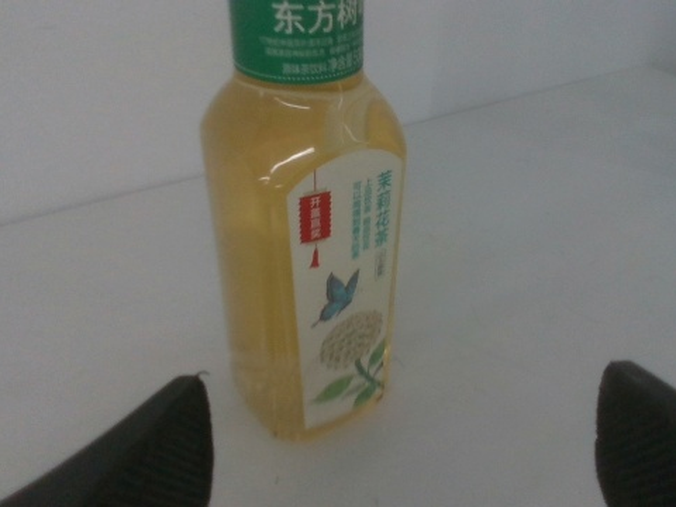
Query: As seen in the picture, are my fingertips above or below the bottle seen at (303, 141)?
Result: below
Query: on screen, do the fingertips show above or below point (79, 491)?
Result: above
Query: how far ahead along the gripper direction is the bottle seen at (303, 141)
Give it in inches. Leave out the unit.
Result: 3.5
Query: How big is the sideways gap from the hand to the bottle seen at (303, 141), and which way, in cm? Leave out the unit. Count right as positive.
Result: -2.7
